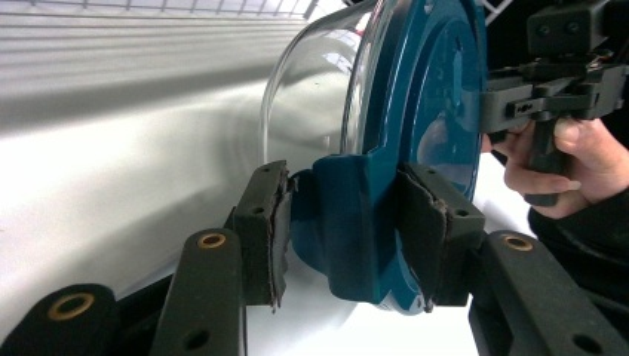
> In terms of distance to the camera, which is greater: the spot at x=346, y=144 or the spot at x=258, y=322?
The spot at x=258, y=322
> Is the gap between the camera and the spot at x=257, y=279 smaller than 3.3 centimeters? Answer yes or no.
No
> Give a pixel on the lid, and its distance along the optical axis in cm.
x=416, y=111, 10.7 centimeters
